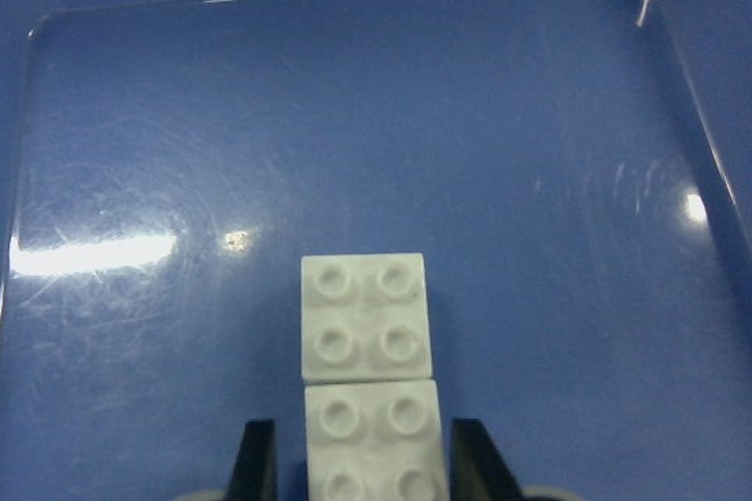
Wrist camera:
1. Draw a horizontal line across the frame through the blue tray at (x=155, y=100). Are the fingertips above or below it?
Below.
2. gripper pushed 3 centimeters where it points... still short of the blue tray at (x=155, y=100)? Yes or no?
Yes.
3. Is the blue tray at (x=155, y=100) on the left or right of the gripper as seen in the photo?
Left.
